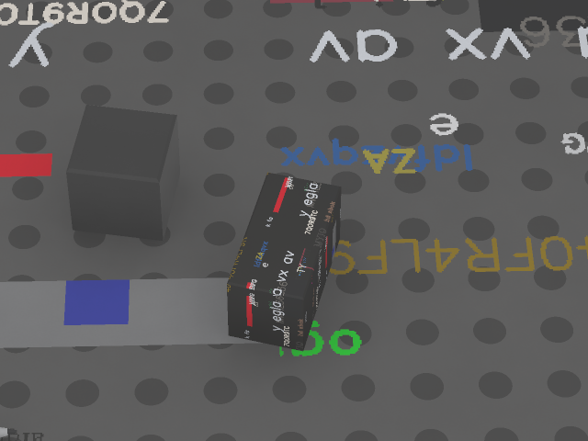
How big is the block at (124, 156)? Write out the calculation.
Real span ≈ 5.9 cm
Opposite edges: (115, 234), (130, 109)
Span in the image = √((130 - 115)² + (234 - 109)²) = 126 px
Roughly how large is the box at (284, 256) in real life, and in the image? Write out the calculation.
Real span ≈ 7.8 cm
Opposite edges: (257, 341), (309, 181)
Span in the image = √((309 - 257)² + (341 - 181)²) = 168 px
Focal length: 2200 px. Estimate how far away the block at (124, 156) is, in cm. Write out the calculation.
Distance = focal length · real span / span in the image = 2200 · 5.9 / 126 = 103.0 cm
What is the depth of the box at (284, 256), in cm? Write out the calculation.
Distance = focal length · real span / span in the image = 2200 · 7.8 / 168 = 102.1 cm
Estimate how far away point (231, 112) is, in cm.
109.5
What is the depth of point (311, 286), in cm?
98.3
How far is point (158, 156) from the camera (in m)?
1.016
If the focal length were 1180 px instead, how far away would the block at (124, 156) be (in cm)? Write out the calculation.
Distance = focal length · real span / span in the image = 1180 · 5.9 / 126 = 55.3 cm
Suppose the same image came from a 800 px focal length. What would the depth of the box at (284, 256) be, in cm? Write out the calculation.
Distance = focal length · real span / span in the image = 800 · 7.8 / 168 = 37.1 cm
